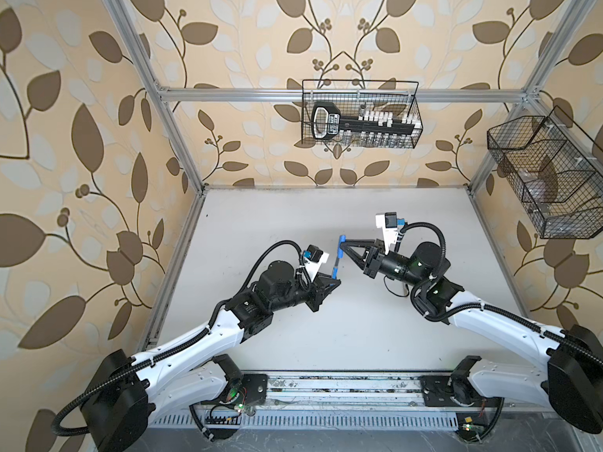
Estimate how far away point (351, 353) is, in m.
0.82
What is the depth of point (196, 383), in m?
0.57
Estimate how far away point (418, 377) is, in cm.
78.2
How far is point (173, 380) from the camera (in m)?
0.46
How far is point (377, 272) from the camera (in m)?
0.68
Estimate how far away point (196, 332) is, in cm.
50.6
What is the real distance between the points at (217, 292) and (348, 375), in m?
0.42
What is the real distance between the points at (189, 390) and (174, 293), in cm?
45.7
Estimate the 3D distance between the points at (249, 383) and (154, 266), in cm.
50.4
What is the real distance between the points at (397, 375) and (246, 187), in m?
0.89
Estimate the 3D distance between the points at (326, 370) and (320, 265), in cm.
33.2
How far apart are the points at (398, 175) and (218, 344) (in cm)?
96.2
